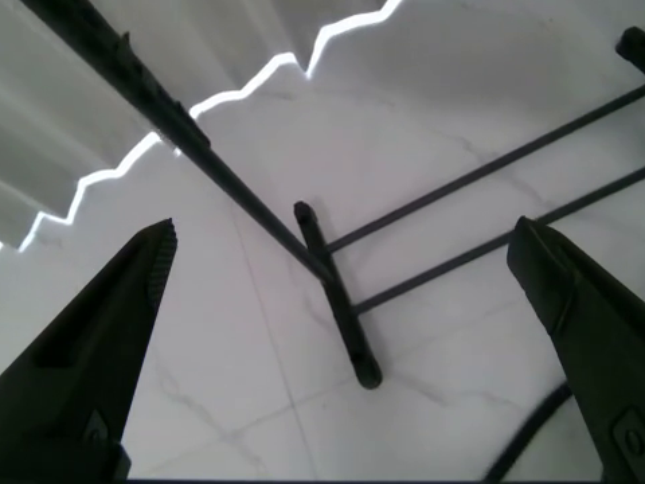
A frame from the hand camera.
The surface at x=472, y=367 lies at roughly 72.1cm from the camera.
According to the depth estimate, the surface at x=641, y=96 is 80.6cm from the camera.
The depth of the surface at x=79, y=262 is 111.2cm.
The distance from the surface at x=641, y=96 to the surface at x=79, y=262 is 128.7cm.
